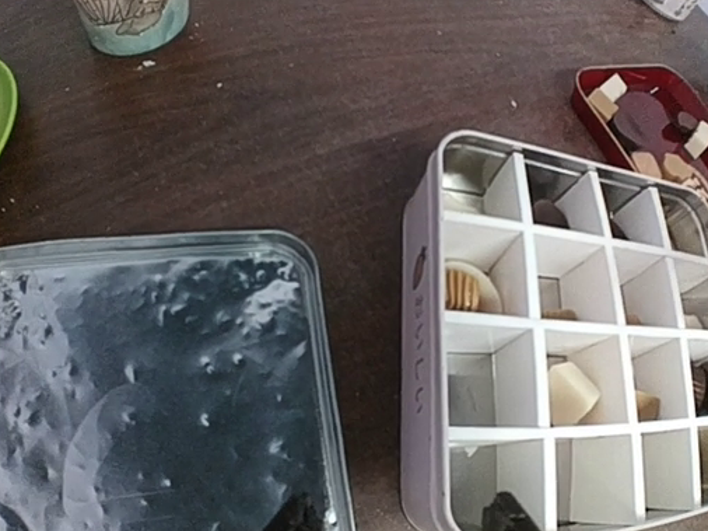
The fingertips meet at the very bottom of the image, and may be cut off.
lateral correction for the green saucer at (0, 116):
left
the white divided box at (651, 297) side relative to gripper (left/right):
right
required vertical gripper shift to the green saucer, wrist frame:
9 cm up
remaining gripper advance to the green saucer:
15 cm
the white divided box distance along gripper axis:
14 cm
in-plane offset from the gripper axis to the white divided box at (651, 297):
13 cm right, 2 cm down
